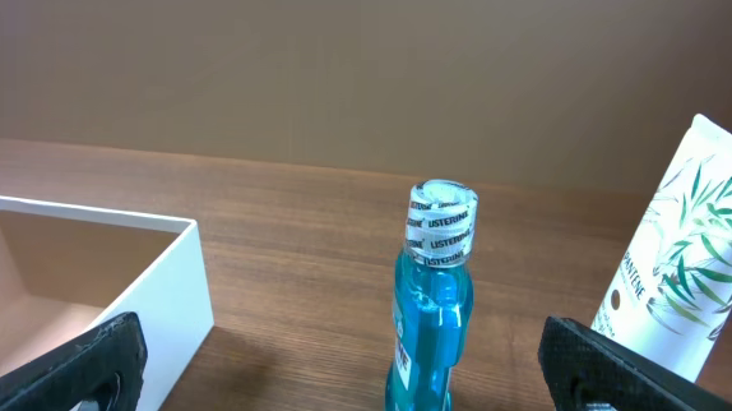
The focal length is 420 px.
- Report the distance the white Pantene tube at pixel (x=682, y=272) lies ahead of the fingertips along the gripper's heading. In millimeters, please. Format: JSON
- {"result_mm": 56}
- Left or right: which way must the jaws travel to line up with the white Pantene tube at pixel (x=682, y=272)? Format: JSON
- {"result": "right"}
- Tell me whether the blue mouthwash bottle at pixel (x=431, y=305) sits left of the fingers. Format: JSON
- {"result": false}
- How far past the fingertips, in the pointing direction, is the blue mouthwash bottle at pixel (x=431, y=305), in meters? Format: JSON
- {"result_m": 0.073}
